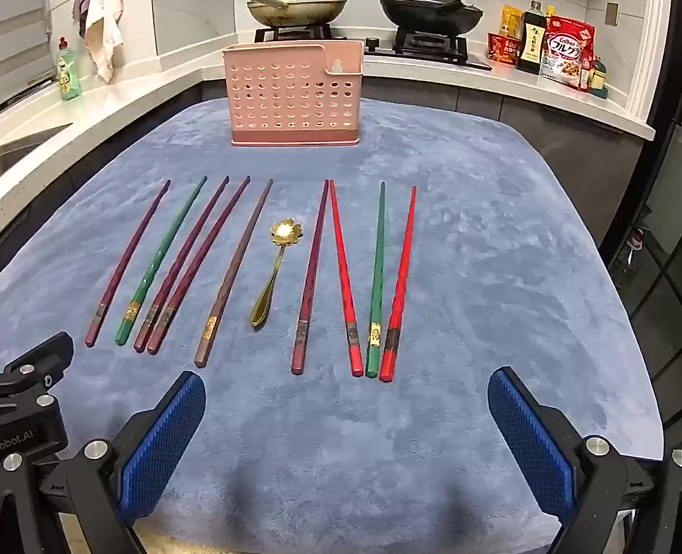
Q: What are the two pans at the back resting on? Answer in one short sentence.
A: The two pans are resting on the stove burners.
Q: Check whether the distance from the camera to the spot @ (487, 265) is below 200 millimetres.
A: No.
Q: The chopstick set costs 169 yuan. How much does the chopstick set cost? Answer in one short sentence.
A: The chopstick set costs 169 yuan.
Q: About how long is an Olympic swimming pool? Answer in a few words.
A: 50 metres long
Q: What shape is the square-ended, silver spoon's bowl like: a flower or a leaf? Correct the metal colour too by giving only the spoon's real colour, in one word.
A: Gold
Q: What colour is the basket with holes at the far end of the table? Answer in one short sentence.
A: The basket is pink.
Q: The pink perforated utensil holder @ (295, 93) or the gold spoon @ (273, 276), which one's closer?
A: The gold spoon.
